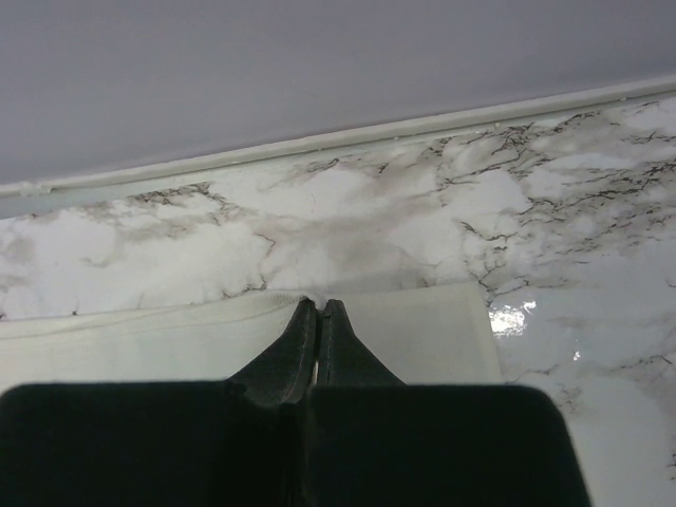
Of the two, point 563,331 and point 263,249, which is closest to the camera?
point 563,331

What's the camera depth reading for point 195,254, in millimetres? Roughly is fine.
281mm

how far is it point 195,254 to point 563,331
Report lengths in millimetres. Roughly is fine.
232mm

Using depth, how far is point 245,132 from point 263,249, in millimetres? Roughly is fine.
77mm

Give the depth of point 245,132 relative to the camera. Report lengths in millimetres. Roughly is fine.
269mm

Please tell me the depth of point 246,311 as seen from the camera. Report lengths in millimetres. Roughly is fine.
248mm

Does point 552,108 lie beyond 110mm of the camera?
yes

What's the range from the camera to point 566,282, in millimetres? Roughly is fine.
232mm

